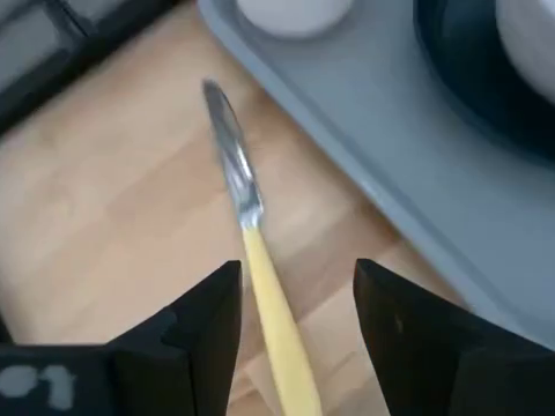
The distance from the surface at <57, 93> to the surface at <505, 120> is 29 cm.
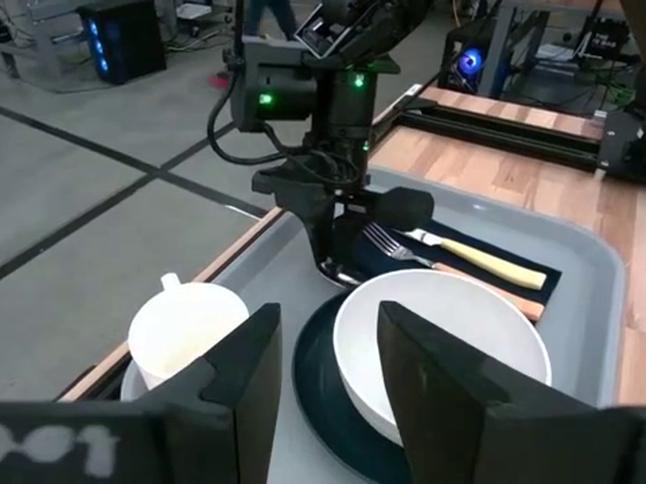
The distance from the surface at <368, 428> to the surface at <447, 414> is 28 cm.
